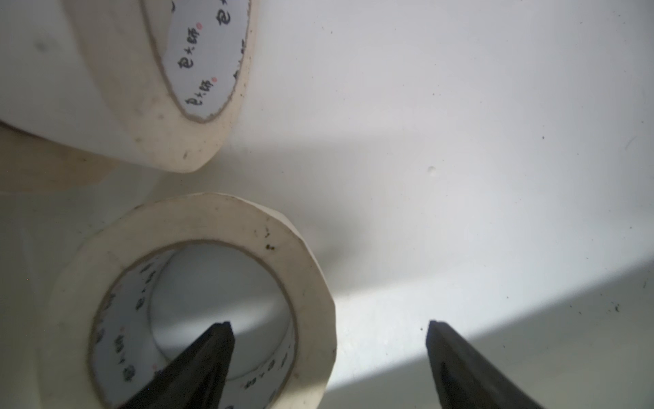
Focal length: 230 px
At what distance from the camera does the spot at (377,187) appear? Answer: Estimated at 14.8 centimeters.
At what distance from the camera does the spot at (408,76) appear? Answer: Estimated at 15.2 centimeters.
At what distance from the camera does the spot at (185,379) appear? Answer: Estimated at 6.7 centimeters.
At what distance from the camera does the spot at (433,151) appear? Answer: Estimated at 15.4 centimeters.
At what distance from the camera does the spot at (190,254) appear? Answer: Estimated at 13.1 centimeters.
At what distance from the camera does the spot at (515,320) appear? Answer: Estimated at 16.2 centimeters.
